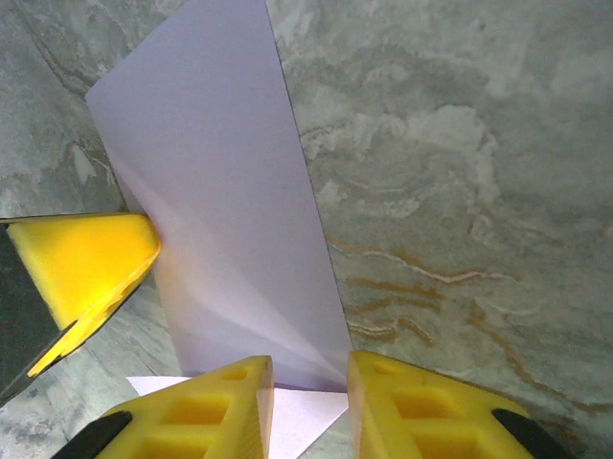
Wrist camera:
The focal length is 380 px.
Lateral offset, tool tip to the paper at (192, 114)? In cm, please. Reply in plain English.
Estimate: 3.3 centimetres to the left.
what's the forward distance to the paper at (192, 114) from the fingertips along the gripper's axis
In cm, please. Reply in plain English.
Around 3.8 centimetres to go.
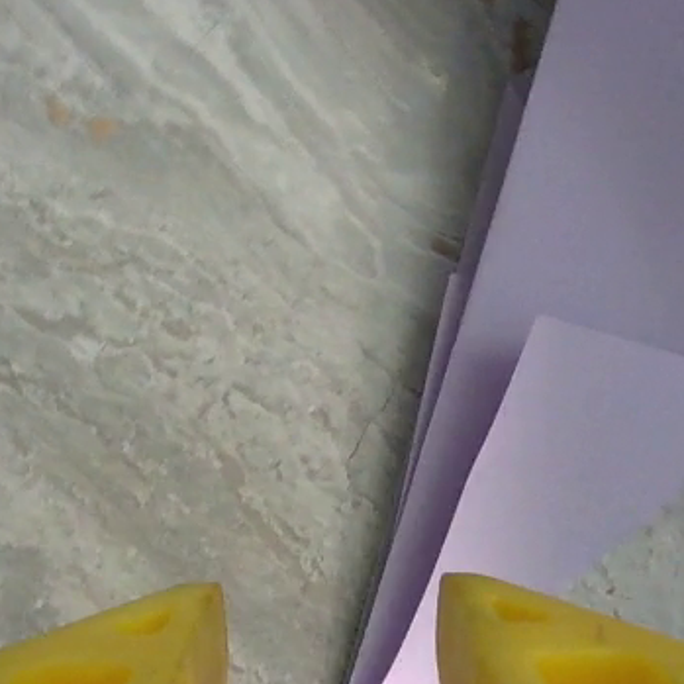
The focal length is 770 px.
Lateral offset, tool tip to the paper at (630, 320)? In cm, please. Reply in plain English.
Estimate: 6.4 centimetres to the right.
what's the forward distance to the paper at (630, 320) from the fingertips along the gripper's axis
In cm, please. Reply in plain English.
Around 7.9 centimetres to go.
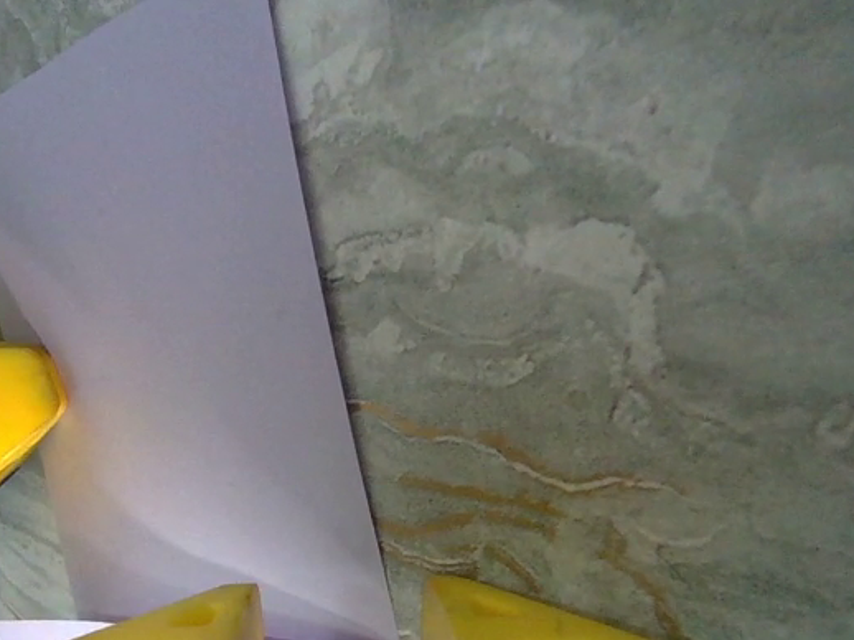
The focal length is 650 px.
Lateral offset, tool tip to the paper at (127, 185)? In cm, please. Reply in plain English.
Estimate: 3.6 centimetres to the left.
what's the forward distance to the paper at (127, 185) from the fingertips along the gripper's axis
In cm, please. Reply in plain English.
Around 4.2 centimetres to go.
